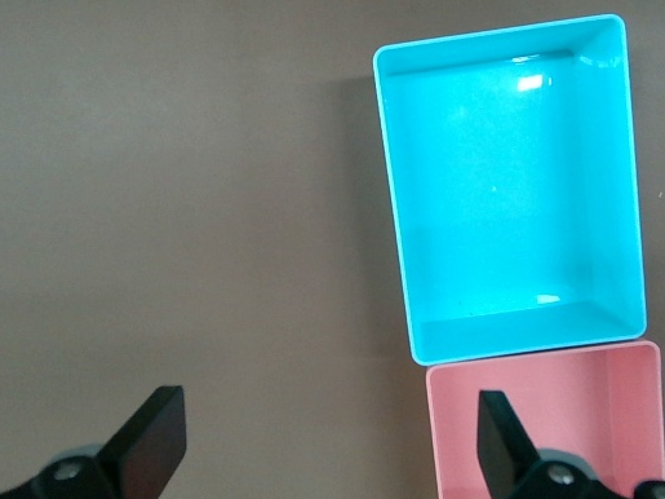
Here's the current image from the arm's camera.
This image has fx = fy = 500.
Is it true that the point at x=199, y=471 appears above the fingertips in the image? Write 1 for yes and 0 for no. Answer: 0.
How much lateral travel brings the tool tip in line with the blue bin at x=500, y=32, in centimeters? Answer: Looks like 13.9 centimetres right.
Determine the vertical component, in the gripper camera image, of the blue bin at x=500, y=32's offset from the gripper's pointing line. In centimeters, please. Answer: Looks like 19.9 centimetres up.
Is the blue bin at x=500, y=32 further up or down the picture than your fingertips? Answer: In the picture, the blue bin at x=500, y=32 appears further up.
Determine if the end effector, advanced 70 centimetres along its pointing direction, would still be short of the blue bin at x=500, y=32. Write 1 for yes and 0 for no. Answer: 0
